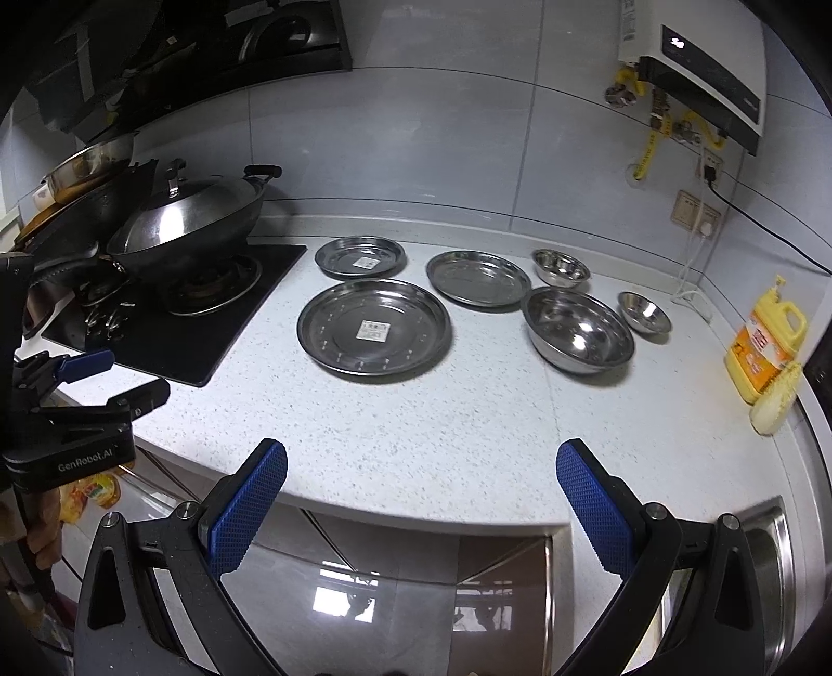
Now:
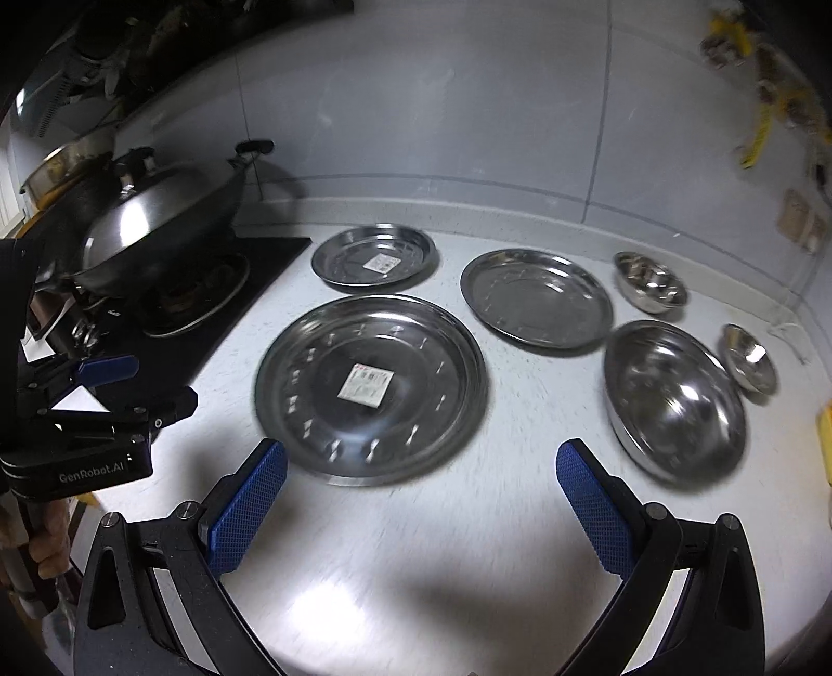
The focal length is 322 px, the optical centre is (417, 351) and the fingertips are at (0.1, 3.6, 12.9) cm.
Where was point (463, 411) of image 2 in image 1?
[437, 341]
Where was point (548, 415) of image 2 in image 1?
[492, 342]
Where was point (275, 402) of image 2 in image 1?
[312, 344]
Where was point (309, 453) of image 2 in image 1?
[343, 369]
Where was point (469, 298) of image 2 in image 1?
[433, 281]
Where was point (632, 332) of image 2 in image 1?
[541, 293]
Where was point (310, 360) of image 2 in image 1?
[330, 320]
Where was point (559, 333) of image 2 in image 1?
[493, 299]
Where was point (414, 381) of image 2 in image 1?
[404, 328]
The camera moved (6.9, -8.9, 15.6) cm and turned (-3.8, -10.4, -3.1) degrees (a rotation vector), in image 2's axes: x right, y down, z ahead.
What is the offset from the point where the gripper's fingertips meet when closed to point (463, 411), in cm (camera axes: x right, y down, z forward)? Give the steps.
Match in image 1: (437, 341)
Lens distortion: small
Corrected for the turn = (437, 341) rotated by (3.8, 10.4, 3.1) degrees = (498, 322)
Disparity in y = 322 - 411 = -89 px
Pixels from centre = 322 - 351 = -29 px
Depth = (focal length · move down - pixels from centre · move ahead) / disparity = (322 · (-8.9) - (-29) · 15.6) / (-89) = (-2865.8 - (-452.4)) / (-89) = -2413.4 / (-89) = 27.1 cm
Right of the camera = (x - centre x) · depth / focal length = (463 - 417) · 27.1 / 322 = 3.9 cm
Down from the camera = (y - centre y) · depth / focal length = (411 - 351) · 27.1 / 322 = 5.0 cm
From the fingertips = (right, down, depth) - fingertips = (3.9, 5.0, 27.1) - (0.1, 3.6, 12.9) = (3.8, 1.4, 14.2) cm
Would closing now pinch that exact spot? no
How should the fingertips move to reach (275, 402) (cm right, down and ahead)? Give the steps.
Match in image 1: (312, 344)
Lens distortion: too large to triangulate
Depth by eye ≈ 26.7 cm
Right of the camera ≈ -12.8 cm
Down from the camera ≈ 4.6 cm
From the fingertips = (right, down, depth) - fingertips = (-12.8, 4.6, 26.7) - (0.1, 3.6, 12.9) = (-12.9, 1.0, 13.8) cm
Would closing now pinch that exact spot? no
